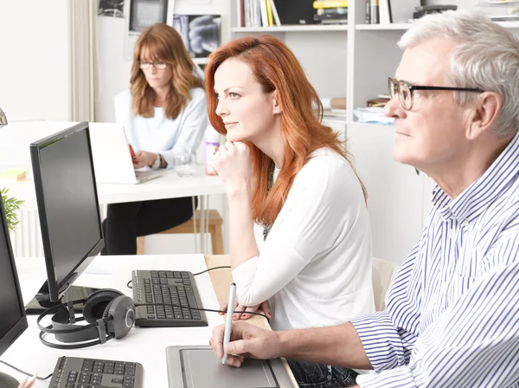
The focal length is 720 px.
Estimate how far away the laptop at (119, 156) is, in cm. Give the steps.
Opposite edges: (94, 173), (157, 173)
Real size parallel to the image plane ≈ 27.0 cm
Size in the image = 157 − 94 = 63 px
Depth = focal length × real size ÷ size in the image = 720 × 27.0 ÷ 63 = 308.6 cm
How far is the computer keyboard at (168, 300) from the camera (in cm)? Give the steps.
Opposite edges: (132, 297), (200, 298)
Real size parallel to the image plane ≈ 16.4 cm
Size in the image = √((200 − 132)² + (298 − 297)²) = 68 px
Depth = focal length × real size ÷ size in the image = 720 × 16.4 ÷ 68 = 173.6 cm
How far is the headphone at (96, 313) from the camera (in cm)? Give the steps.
Opposite edges: (39, 333), (135, 308)
Real size parallel to the image plane ≈ 20.6 cm
Size in the image = √((135 − 39)² + (333 − 308)²) = 99 px
Depth = focal length × real size ÷ size in the image = 720 × 20.6 ÷ 99 = 149.8 cm
